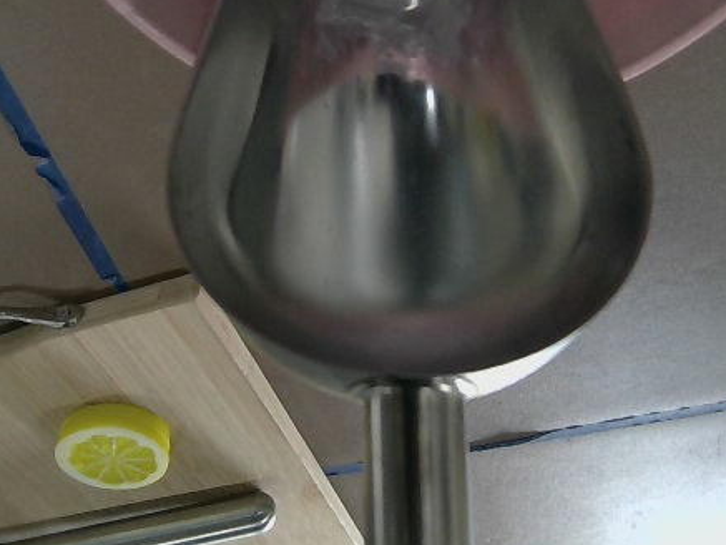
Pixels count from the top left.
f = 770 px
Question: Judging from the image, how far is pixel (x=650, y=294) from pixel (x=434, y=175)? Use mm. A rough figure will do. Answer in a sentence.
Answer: It's about 310 millimeters.

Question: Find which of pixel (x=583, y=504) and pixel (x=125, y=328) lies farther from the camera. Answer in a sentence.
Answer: Pixel (x=583, y=504), it's more distant.

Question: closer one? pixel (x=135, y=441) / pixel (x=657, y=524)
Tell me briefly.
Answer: Pixel (x=135, y=441), I think.

